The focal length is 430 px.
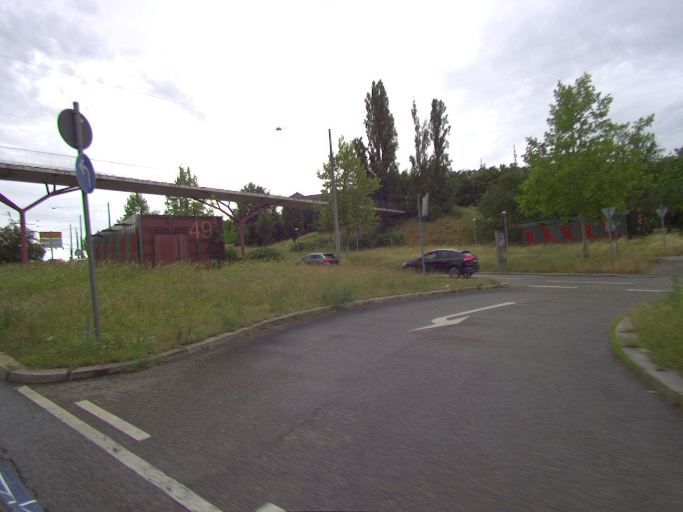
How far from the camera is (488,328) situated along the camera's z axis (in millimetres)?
7987

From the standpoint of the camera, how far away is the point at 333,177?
120 feet

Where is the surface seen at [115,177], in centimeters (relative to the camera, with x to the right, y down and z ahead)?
(-2085, -709, 3880)

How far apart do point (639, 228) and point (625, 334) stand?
3960 cm

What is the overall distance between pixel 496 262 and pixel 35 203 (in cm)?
3329

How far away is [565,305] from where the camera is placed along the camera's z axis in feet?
34.9

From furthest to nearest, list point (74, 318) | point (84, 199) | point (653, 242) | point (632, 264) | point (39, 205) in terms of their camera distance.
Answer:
point (653, 242), point (39, 205), point (632, 264), point (74, 318), point (84, 199)

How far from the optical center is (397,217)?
68581mm

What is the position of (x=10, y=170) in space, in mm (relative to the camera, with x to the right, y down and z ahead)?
(-23813, -5984, 29977)

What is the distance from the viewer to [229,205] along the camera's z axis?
44.2 metres

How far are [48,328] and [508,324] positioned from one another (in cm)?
860

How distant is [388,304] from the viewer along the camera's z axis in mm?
12162

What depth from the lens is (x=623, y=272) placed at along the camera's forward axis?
23301 millimetres

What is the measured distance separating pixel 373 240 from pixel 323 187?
25068mm

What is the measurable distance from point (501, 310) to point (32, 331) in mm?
9670

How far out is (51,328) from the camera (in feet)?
25.2

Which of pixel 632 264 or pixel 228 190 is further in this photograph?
pixel 228 190

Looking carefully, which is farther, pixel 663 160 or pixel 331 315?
pixel 663 160

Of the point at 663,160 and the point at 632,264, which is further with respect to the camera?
the point at 663,160

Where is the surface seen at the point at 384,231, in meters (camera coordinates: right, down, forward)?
(6.66, -3.79, 66.86)

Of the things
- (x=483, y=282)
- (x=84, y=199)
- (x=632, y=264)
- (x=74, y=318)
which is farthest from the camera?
(x=632, y=264)

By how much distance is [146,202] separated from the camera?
7331cm

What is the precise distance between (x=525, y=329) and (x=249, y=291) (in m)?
7.53
